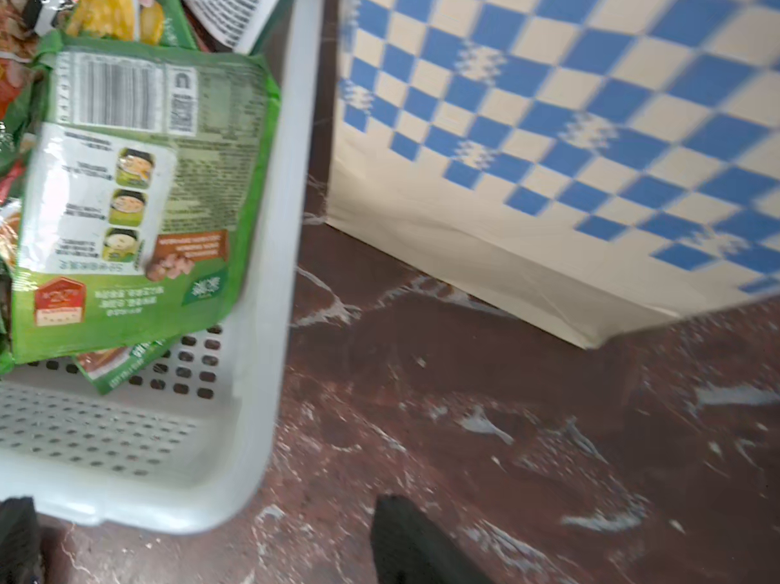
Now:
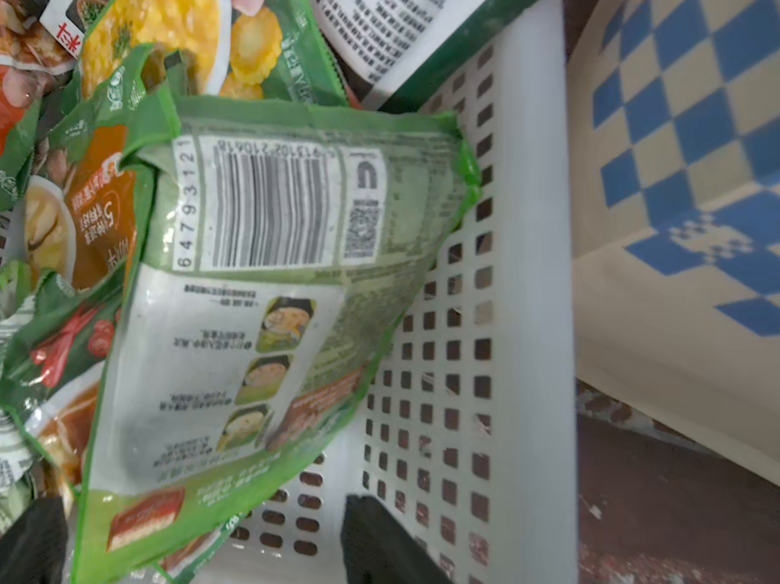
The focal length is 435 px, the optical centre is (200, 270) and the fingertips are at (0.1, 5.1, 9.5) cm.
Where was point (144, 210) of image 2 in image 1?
[45, 91]
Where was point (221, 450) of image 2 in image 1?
[105, 258]
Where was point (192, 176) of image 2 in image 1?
[66, 70]
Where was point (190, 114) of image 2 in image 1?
[72, 43]
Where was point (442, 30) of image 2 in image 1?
[265, 8]
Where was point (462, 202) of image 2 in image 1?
[266, 109]
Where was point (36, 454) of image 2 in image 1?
out of view
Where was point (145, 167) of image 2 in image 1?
[44, 68]
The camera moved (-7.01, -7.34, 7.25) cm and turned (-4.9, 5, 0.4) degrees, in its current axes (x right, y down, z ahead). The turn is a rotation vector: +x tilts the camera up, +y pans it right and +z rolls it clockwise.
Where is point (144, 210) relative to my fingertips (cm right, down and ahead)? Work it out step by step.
Match in image 1: (45, 91)
Lens distortion: small, but non-square pixels can throw off triangulation
Depth by eye ≈ 10.0 cm
Right of the camera = (x − centre x) × depth / focal length = (144 − 200) × 10.0 / 435 = -1.3 cm
Down from the camera = (y − centre y) × depth / focal length = (210 − 270) × 10.0 / 435 = -1.4 cm
Offset = (right, down, depth) − fingertips = (-1.3, -1.4, 10.0) − (0.1, 5.1, 9.5) = (-1.4, -6.5, 0.5) cm
Between the fingers? no
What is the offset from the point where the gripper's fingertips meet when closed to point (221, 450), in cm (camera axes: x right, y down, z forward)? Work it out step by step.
Match in image 1: (105, 258)
Lens distortion: small
With the camera's turn undone = (105, 258) rotated by (4.9, -5, -0.4) degrees = (63, 221)
Disparity in y = 221 − 450 = -229 px
Pixels from centre = 221 − 270 = -49 px
Depth = (focal length × move down − pixels from centre × move ahead) / disparity = (435 × (-7.34) − (-49) × 7.25) / (-229) = (-3192.9 − (-355.25)) / (-229) = -2837.65 / (-229) = 12.4 cm
Right of the camera ≈ 0.6 cm
Down from the camera ≈ 4.8 cm
Offset = (right, down, depth) − fingertips = (0.6, 4.8, 12.4) − (0.1, 5.1, 9.5) = (0.5, -0.3, 2.9) cm
Between the fingers? no
